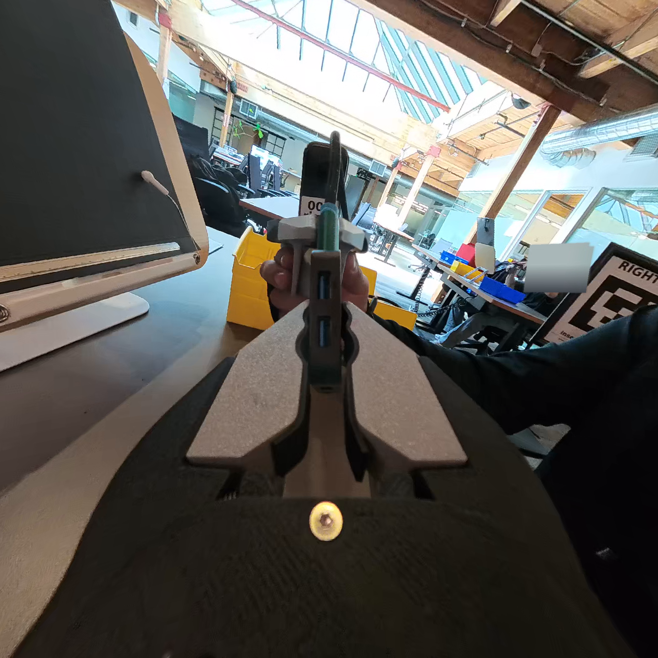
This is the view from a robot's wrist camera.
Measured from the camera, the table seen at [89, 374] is 24.4 centimetres away.
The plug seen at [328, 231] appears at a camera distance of 14.5 centimetres.
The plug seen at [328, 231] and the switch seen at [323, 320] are 5.4 centimetres apart.
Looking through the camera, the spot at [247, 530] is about 4.9 centimetres away.
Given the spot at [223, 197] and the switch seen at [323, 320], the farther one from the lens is the spot at [223, 197].
